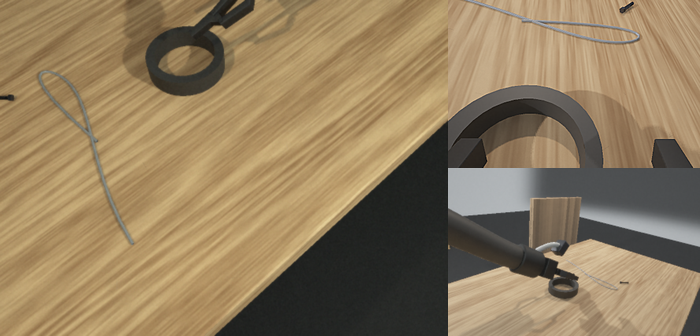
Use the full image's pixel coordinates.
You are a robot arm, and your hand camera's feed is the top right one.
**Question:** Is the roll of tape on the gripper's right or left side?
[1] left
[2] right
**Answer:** 1

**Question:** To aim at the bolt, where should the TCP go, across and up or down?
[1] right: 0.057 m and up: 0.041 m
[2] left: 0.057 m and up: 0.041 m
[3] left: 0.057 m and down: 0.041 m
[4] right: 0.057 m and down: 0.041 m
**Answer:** 1

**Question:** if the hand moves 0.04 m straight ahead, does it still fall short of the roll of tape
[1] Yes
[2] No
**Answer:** 1

